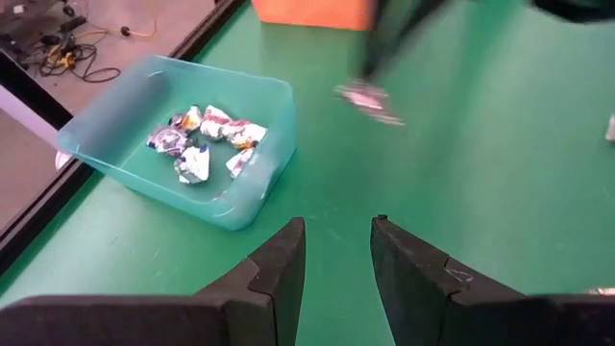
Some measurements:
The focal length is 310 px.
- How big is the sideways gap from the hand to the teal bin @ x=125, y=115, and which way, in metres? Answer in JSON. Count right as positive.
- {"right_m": -0.200}
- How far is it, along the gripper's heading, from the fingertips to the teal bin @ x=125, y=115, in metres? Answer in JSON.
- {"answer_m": 0.221}
